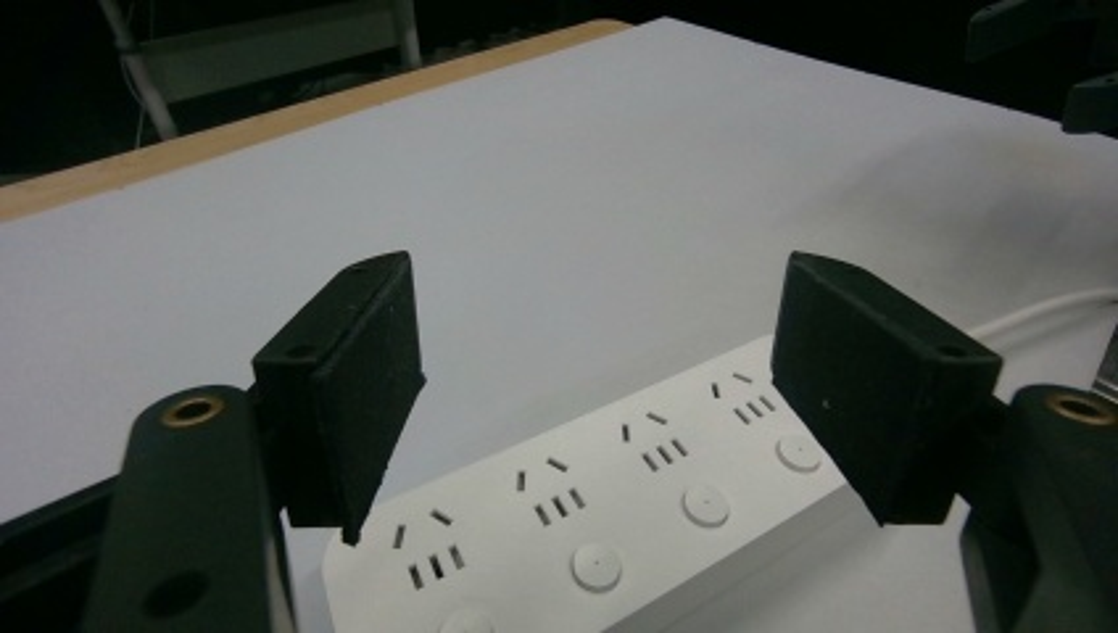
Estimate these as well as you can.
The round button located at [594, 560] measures 1.4 cm across.
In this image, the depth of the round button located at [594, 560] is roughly 16.9 cm.
